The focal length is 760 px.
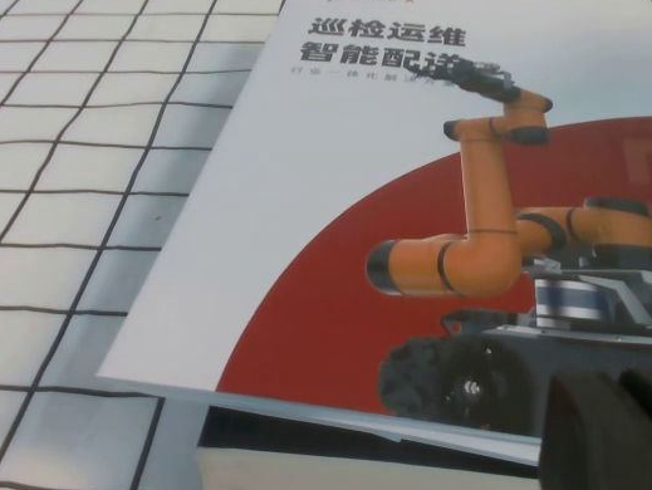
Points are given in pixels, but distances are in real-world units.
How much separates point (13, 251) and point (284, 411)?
0.19 m

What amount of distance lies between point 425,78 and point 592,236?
0.385 feet

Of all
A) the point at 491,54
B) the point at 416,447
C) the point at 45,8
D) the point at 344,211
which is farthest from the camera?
the point at 45,8

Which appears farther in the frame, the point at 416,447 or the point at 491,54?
the point at 491,54

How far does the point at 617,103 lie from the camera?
1.029 feet

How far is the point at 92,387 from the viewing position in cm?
28.3

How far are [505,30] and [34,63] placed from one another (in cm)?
28.4

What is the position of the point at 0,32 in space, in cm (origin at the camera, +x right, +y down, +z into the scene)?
(-21.4, -14.0, 51.0)

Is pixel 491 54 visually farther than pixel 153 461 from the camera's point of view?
Yes

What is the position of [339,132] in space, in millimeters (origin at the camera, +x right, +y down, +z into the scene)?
(5, -45, 303)

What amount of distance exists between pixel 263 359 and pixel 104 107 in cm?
26.1

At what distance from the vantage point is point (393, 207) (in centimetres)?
26.4

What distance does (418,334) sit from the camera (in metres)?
0.22

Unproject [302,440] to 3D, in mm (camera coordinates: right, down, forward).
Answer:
(-7, 55, 215)

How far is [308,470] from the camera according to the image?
217 millimetres

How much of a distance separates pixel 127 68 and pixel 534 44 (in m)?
0.24

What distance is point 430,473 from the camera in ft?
0.69

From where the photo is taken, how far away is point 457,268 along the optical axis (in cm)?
23.4

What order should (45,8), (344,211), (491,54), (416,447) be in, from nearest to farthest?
(416,447) → (344,211) → (491,54) → (45,8)

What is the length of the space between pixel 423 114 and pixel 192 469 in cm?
16.2

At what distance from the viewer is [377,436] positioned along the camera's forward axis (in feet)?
0.69

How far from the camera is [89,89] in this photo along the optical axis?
444 millimetres

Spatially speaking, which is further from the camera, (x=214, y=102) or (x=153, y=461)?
(x=214, y=102)
